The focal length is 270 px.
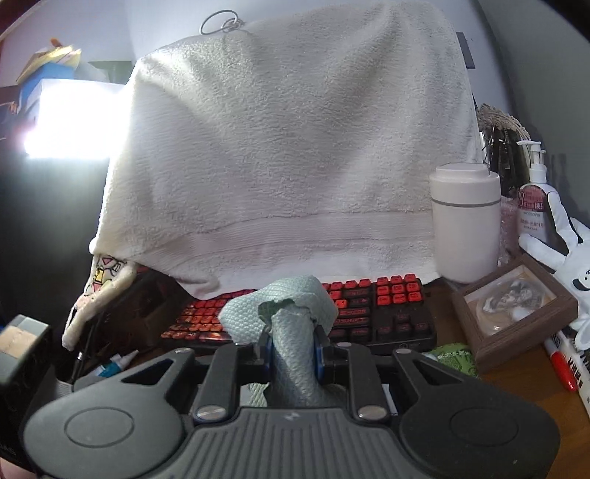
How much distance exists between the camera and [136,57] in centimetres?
45.4

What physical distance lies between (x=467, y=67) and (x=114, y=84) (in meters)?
0.737

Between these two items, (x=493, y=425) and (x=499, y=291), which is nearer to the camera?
(x=493, y=425)

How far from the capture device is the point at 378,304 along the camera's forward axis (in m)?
0.290

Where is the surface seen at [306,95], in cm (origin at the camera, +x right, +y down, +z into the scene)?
(1.8, -21.3, 29.1)

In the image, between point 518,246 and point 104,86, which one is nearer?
point 518,246

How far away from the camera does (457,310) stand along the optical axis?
9.90 inches

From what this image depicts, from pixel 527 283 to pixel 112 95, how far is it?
768 millimetres

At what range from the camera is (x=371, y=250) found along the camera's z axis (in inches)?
14.56

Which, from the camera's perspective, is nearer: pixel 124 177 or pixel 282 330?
pixel 282 330

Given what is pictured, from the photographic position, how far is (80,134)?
35.3 centimetres

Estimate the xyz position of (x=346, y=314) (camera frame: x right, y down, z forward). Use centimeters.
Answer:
(5.8, 5.0, 28.8)

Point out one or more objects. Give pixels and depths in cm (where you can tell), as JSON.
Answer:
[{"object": "pump bottle", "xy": [535, 192]}, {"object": "framed box", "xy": [513, 306], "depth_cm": 19.8}, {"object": "white canister", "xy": [465, 221], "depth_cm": 25.1}, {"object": "cloth", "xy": [280, 302], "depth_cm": 13.2}, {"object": "red marker", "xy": [561, 365]}]

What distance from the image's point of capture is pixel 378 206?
0.340 metres

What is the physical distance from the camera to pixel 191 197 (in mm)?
356

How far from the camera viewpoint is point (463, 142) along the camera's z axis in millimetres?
290

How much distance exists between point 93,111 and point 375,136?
528 mm

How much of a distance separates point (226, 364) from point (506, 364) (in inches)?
9.56
